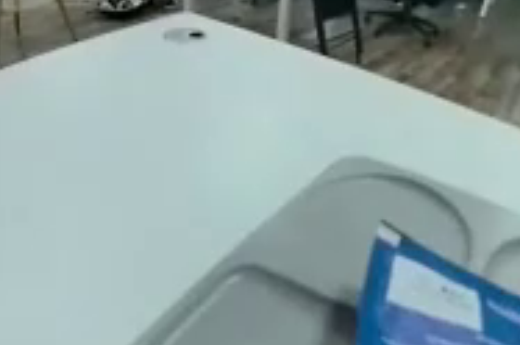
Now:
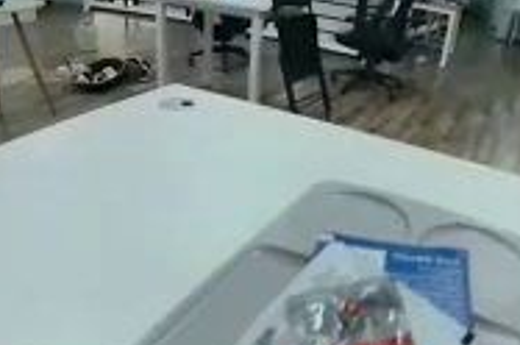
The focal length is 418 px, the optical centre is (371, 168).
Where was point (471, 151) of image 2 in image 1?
[505, 109]
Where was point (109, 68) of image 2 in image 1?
out of view
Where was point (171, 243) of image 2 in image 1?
[148, 215]
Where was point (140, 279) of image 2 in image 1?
[102, 265]
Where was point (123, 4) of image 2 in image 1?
out of view
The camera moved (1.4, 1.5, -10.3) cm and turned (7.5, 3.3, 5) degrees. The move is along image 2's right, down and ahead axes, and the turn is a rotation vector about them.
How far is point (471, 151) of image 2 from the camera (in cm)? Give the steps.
Match in image 1: (505, 109)
Lens distortion: small
Corrected for the turn = (505, 109) rotated by (-7.5, -3.3, -5) degrees = (474, 154)
Parallax in x = 474 − 471 = 3 px, too small to triangulate
Estimated depth ≈ 272.3 cm
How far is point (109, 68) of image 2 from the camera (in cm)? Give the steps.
Match in image 1: out of view, so can't triangulate
Estimated depth ≈ 280.1 cm
